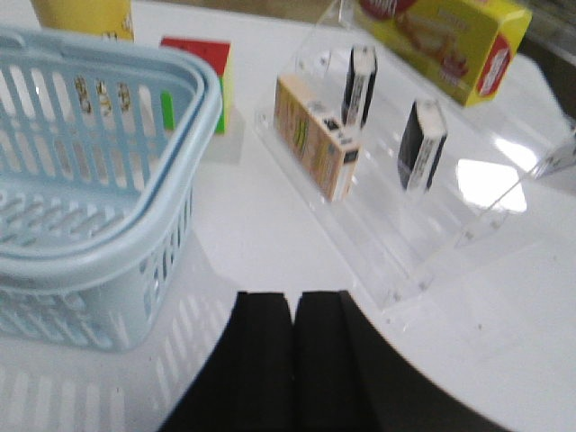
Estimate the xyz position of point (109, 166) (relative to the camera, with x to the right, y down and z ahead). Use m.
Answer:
(-0.176, -0.040, 0.447)

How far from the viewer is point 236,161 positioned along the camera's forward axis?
1.817 feet

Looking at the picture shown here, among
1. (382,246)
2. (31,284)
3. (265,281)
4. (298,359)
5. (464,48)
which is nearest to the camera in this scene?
(298,359)

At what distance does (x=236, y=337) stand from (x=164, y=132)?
1.142 ft

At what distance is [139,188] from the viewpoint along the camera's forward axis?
46.7cm

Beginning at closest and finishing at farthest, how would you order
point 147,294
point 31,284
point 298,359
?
point 298,359
point 31,284
point 147,294

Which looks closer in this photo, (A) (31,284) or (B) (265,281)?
(A) (31,284)

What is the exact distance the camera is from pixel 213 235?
47.2cm

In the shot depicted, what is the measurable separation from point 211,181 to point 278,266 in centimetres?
14.3

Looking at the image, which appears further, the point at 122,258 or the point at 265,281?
the point at 265,281

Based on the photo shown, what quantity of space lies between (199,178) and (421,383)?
1.551ft

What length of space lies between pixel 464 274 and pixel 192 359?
28.7cm

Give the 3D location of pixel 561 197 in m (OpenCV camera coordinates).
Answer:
(0.347, -0.010, 0.563)

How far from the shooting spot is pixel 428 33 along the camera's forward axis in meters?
0.425

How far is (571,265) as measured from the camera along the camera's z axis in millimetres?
488

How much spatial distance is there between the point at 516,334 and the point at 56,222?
0.466m

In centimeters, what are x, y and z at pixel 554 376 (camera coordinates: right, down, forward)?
(24.1, 15.3, 39.9)

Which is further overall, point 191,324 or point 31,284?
point 191,324

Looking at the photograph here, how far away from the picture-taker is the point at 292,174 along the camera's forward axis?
21.47 inches

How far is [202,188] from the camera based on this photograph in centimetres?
51.7

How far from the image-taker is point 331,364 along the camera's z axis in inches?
3.38

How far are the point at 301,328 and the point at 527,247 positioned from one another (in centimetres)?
48.4

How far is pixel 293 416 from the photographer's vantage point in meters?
0.074
